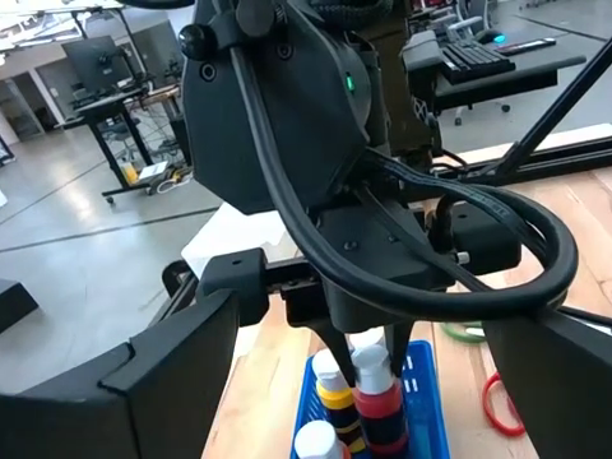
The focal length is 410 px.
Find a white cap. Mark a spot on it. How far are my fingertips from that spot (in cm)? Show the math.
Where the fingertips would meet: at (363, 305), depth ≈ 11.0 cm
White cap: at (370, 357), depth ≈ 27.8 cm
Ahead = object depth − fingertip depth = 27.8 − 11.0 = 16.8 cm
Right of the fingertips ≈ 2.0 cm
Down from the fingertips ≈ 6.5 cm
Distance = √(ahead² + right² + down²) = √(16.8² + 2.0² + 6.5²) = 18.1 cm
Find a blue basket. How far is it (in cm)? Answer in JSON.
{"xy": [421, 394], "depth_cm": 36.0}
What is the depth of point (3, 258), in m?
3.972
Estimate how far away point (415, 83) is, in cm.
110.7
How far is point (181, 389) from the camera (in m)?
0.074
